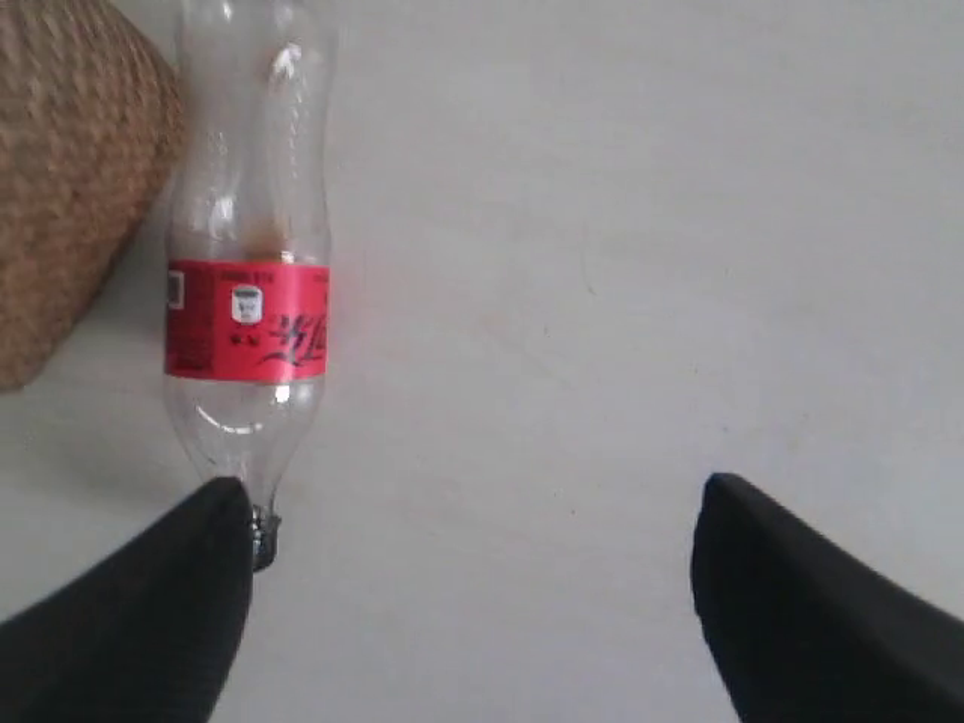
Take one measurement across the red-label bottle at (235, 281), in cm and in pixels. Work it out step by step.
Real size ≈ 5.9 cm
Edges: (168, 280), (327, 284)
Apparent size = √((327 - 168)² + (284 - 280)²) = 159 px
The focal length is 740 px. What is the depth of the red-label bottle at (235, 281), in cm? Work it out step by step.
Depth = focal length × real size / apparent size = 740 × 5.9 / 159 = 27.5 cm
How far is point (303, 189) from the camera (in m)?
0.331
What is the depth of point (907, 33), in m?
0.334
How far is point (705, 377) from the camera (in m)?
0.338
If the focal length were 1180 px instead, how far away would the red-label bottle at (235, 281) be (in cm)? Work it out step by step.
Depth = focal length × real size / apparent size = 1180 × 5.9 / 159 = 43.8 cm
